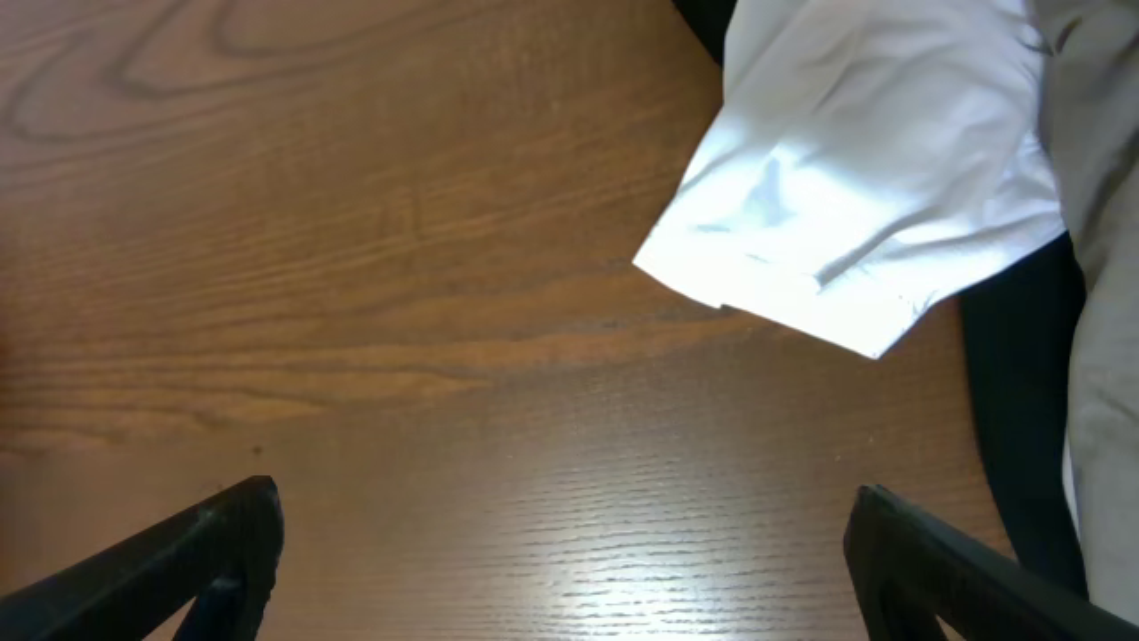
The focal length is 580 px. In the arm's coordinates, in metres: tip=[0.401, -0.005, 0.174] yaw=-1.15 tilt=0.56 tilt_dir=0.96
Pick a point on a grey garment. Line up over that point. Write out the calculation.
Grey garment: at (1090, 130)
Spot straight below the gripper: (687, 408)
Offset right in the picture ≈ 0.141 m
Offset up in the picture ≈ 0.104 m
Picture right, in the arm's axes = (cos(yaw), sin(yaw)) = (cos(-1.15), sin(-1.15)) = (0.408, -0.913)
Picture up, in the arm's axes = (-sin(yaw), cos(yaw)) = (0.913, 0.408)
Move = offset right · picture right + offset up · picture up = 0.141 · (0.408, -0.913) + 0.104 · (0.913, 0.408) = (0.152, -0.086) m
Goal = tip + move = (0.401, -0.005) + (0.152, -0.086) = (0.553, -0.091) m
Length of the move = √(0.152² + (-0.086)²) = 0.175 m
Lined up already (within 0.02 m)? 0.175 ≥ 0.02, so no
